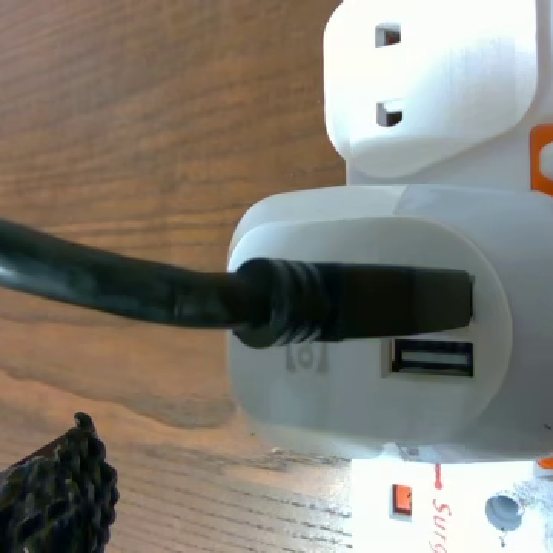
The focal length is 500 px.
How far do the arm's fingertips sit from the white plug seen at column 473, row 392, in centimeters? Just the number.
3.3

